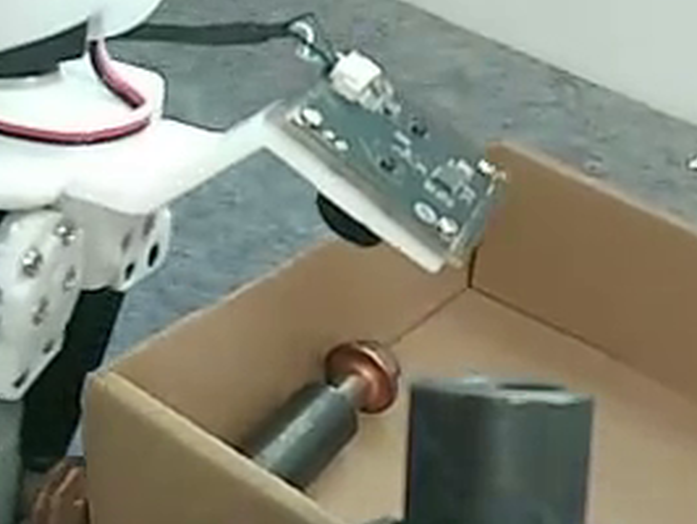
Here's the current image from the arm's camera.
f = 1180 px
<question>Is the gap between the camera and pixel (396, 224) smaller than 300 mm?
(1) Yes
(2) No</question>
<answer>1</answer>
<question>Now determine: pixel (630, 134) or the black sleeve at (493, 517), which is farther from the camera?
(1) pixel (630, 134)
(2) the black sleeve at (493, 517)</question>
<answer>1</answer>
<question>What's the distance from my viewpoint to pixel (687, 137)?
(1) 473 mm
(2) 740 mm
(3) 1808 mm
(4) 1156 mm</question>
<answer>1</answer>
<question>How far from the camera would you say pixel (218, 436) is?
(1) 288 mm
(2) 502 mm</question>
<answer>1</answer>
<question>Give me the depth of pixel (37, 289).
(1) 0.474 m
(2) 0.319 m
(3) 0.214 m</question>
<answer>3</answer>
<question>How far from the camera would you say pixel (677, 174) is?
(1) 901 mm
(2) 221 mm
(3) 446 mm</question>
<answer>3</answer>
